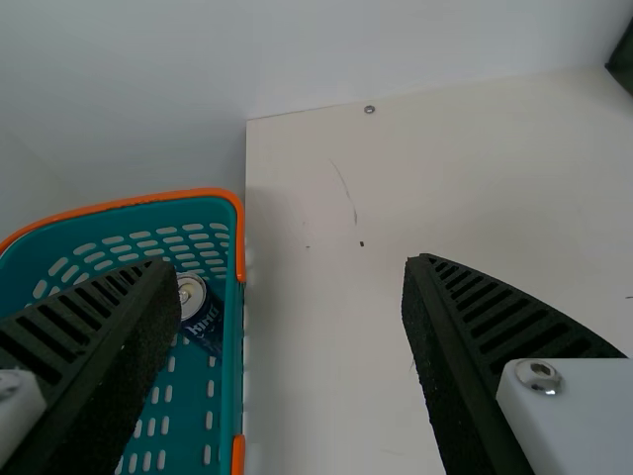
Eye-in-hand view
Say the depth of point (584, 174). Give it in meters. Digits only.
0.421

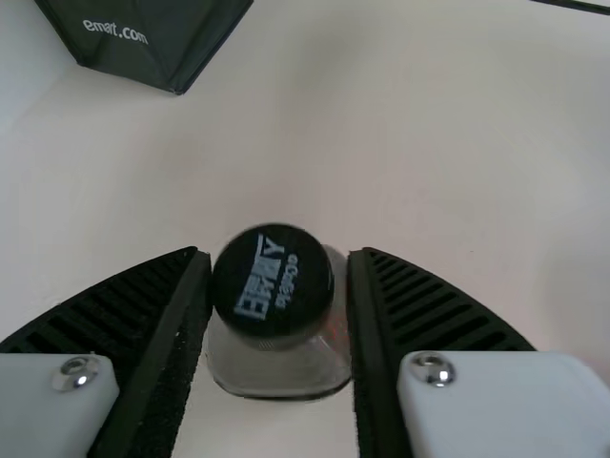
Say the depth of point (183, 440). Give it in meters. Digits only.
0.242

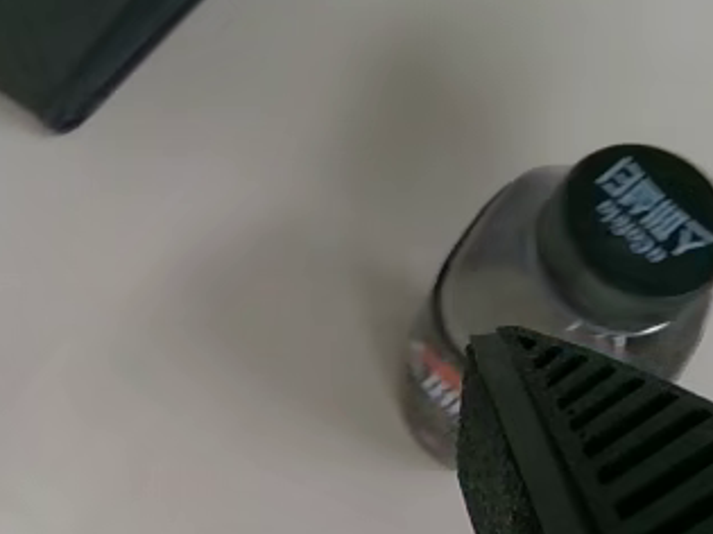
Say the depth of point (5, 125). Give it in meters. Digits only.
0.365

